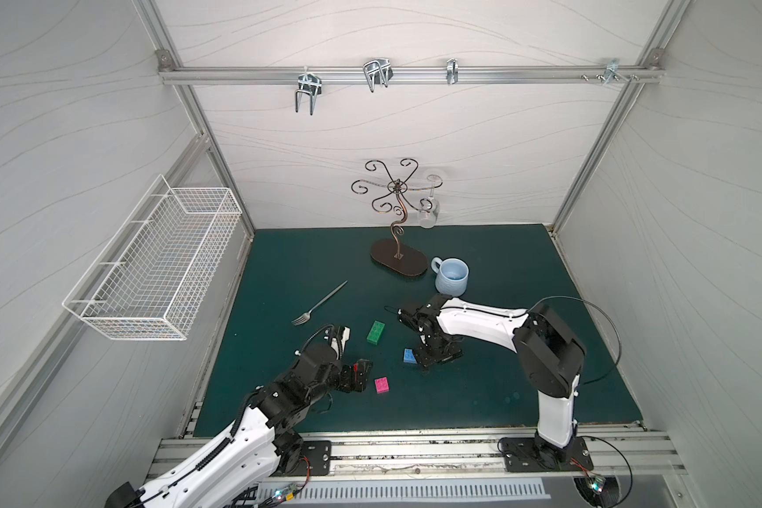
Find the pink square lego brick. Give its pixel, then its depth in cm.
(381, 384), 84.9 cm
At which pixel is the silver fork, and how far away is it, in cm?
(303, 320), 97.5 cm
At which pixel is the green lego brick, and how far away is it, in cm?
(374, 336), 94.3 cm
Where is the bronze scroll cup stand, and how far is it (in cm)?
(393, 257), 113.1 cm
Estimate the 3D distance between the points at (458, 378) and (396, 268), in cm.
41.4
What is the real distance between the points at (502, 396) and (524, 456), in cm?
13.9
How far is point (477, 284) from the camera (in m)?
1.06
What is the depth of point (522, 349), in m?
0.50
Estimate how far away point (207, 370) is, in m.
0.94
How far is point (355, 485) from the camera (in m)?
0.72
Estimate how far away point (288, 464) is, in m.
0.66
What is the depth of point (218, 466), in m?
0.48
